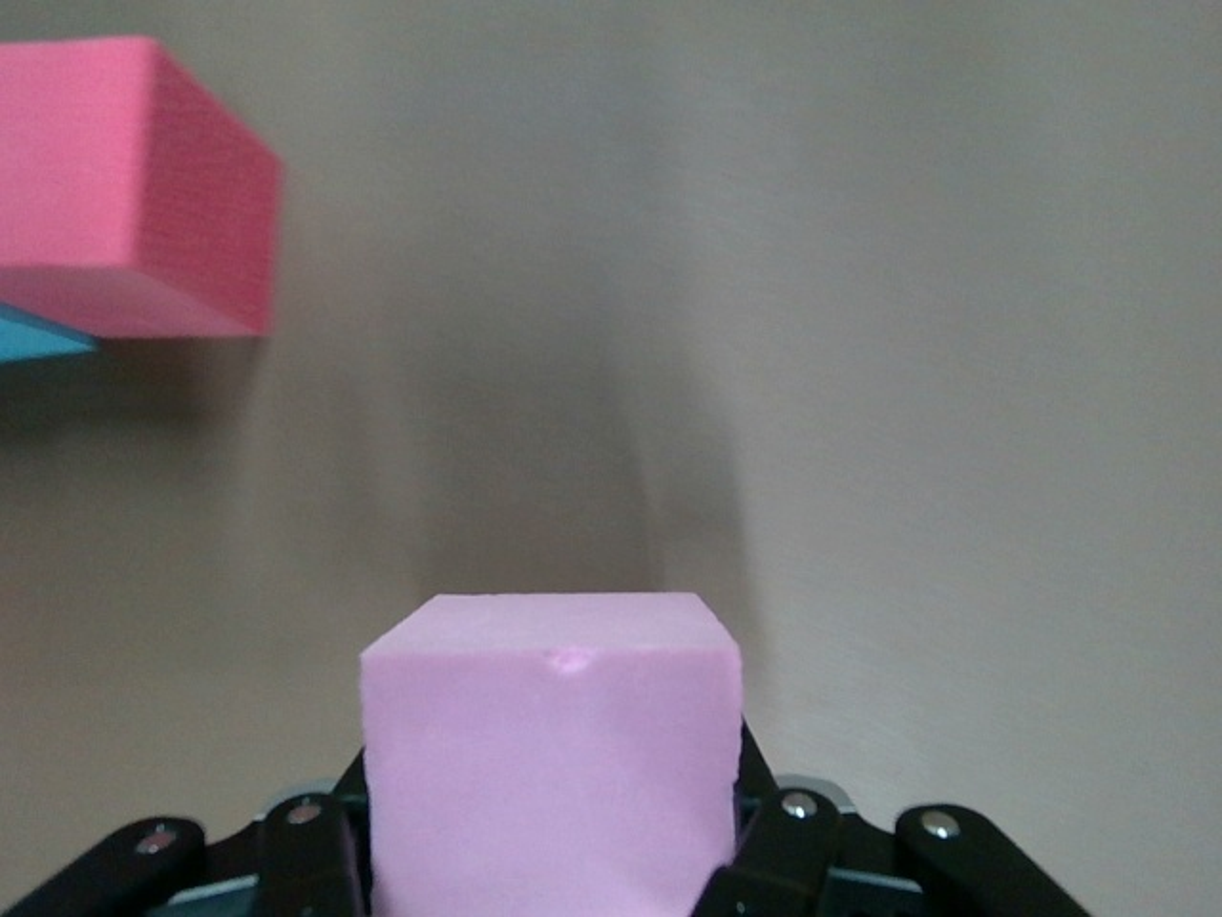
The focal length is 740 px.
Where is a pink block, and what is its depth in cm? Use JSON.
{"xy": [138, 191], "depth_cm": 18.0}
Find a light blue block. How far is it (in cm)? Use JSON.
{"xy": [27, 335], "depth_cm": 22.4}
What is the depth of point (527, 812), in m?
0.116
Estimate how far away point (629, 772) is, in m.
0.117
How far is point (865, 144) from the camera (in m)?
0.224
